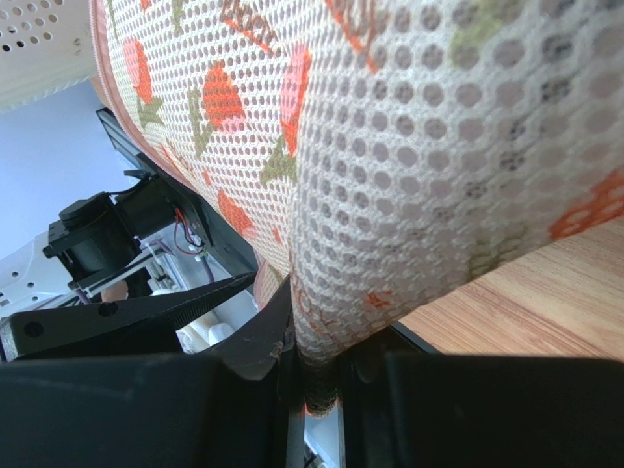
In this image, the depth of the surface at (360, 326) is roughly 7.9 cm.
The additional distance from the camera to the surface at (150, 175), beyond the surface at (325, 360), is 46.9 cm.
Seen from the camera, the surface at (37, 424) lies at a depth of 3.2 cm.
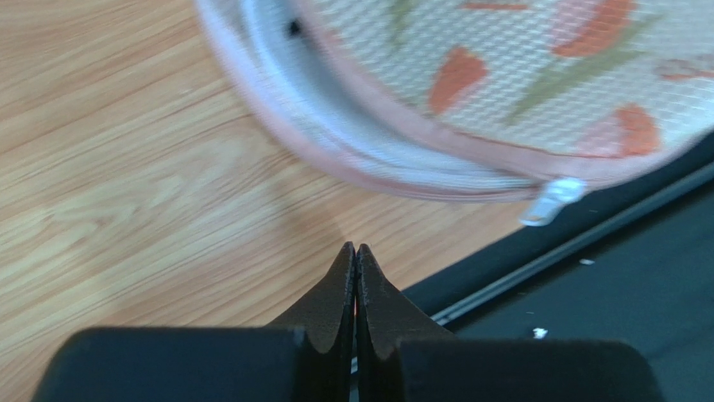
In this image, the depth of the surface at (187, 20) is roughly 15.1 cm.
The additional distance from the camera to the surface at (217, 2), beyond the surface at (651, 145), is 2.2 cm.
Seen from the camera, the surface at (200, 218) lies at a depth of 16.1 cm.
